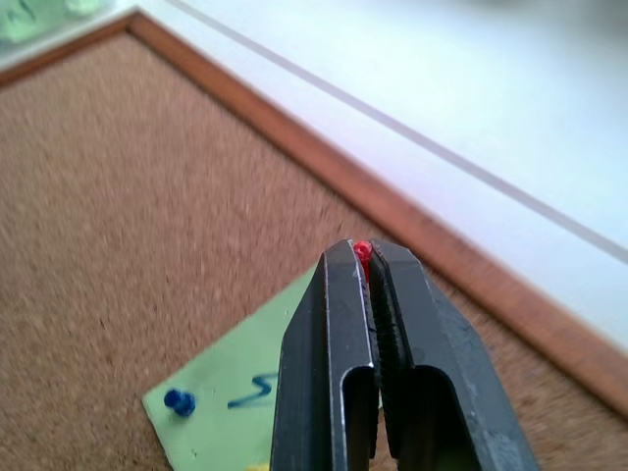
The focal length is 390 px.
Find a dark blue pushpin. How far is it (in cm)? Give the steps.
Location: (180, 401)
Opposite edges: (166, 395), (193, 409)
Apparent size = √((193 - 166)² + (409 - 395)²) = 30 px
True size ≈ 1.0 cm
Distance = focal length · true size / apparent size = 390 · 1.0 / 30 = 13.0 cm
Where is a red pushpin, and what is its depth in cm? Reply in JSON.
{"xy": [363, 247], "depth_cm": 9.1}
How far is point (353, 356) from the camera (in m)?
0.061
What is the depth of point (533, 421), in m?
0.120
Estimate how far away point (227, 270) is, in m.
0.156
